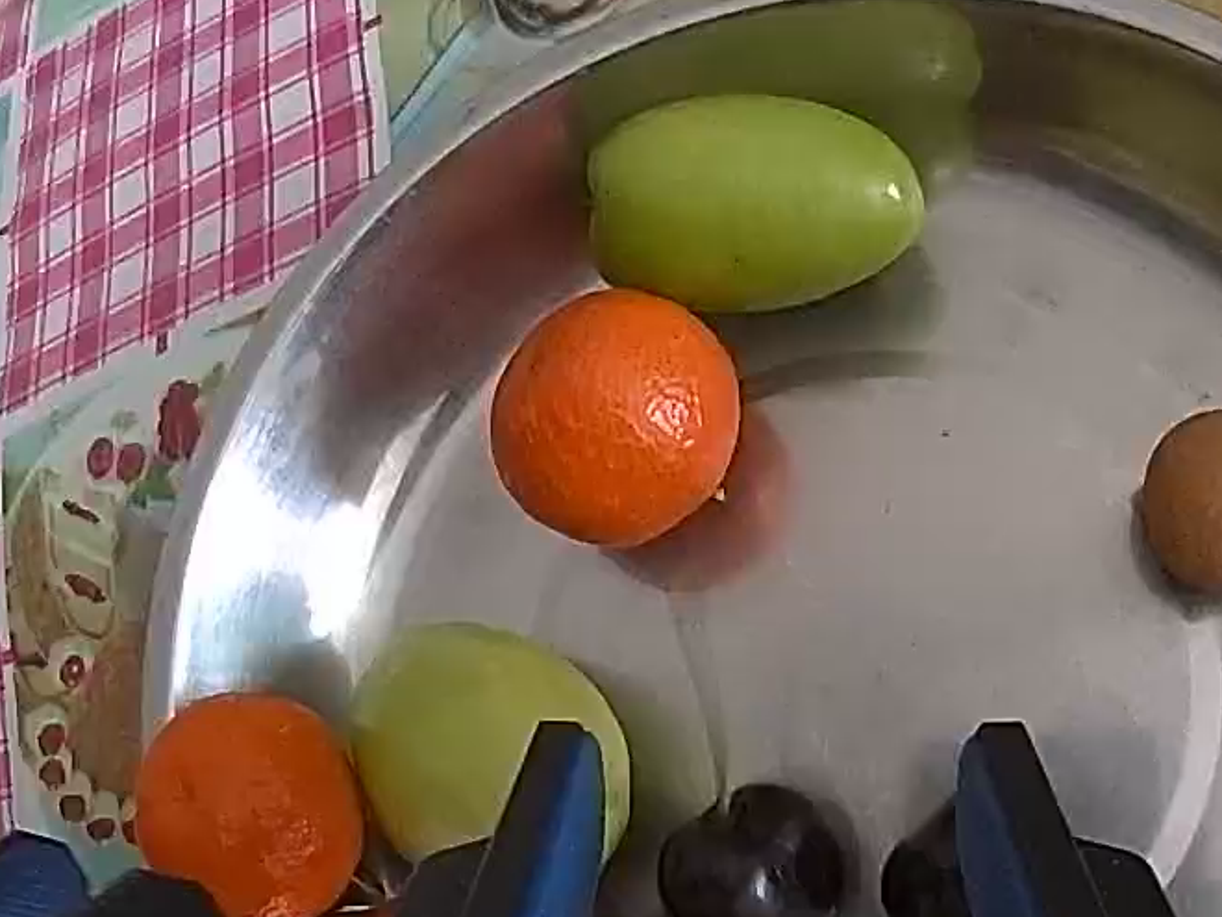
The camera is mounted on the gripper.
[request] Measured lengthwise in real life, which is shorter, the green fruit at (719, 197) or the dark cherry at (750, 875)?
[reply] dark cherry
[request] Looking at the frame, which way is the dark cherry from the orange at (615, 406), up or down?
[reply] down
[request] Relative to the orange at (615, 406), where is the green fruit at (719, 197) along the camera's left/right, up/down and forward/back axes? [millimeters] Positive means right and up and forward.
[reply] 15, 33, 8
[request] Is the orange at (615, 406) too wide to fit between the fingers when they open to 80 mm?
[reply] Nope.
